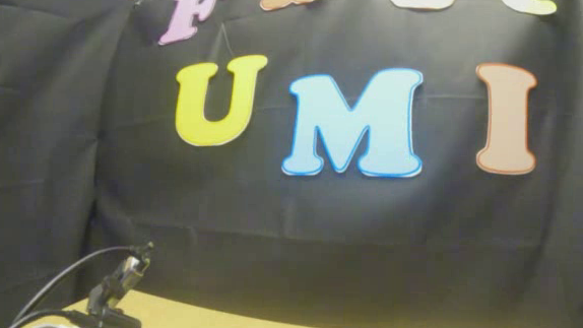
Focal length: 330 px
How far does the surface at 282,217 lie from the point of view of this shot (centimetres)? About 86.8 centimetres from the camera.
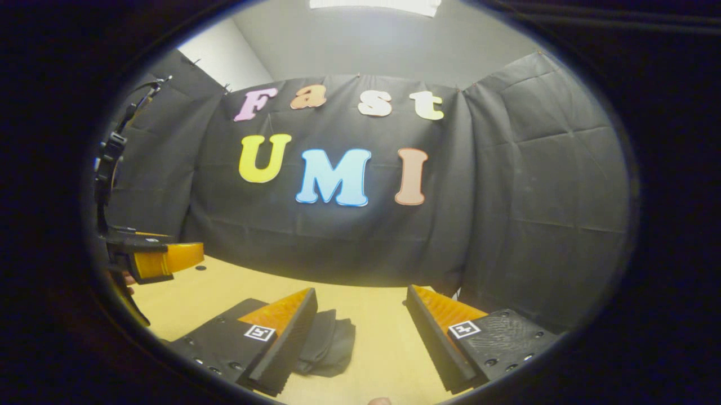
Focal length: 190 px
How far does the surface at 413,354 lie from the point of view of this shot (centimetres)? About 30.3 centimetres from the camera.
